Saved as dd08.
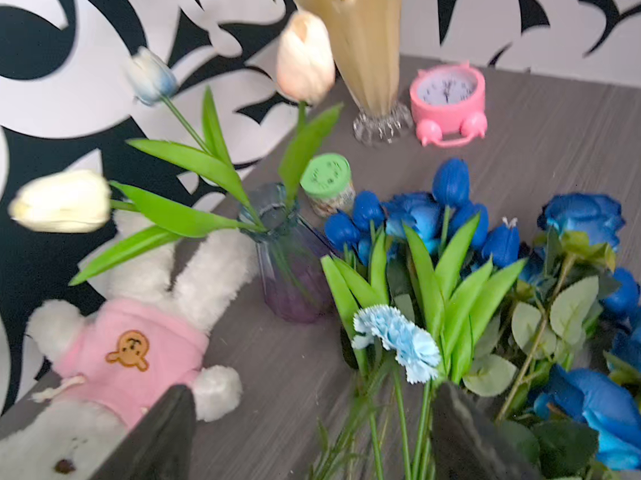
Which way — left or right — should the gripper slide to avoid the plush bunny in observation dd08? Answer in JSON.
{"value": "right"}
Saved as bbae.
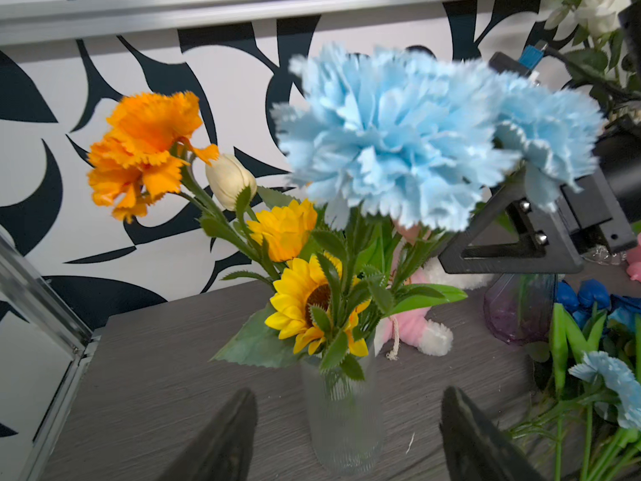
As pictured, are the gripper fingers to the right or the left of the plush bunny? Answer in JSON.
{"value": "left"}
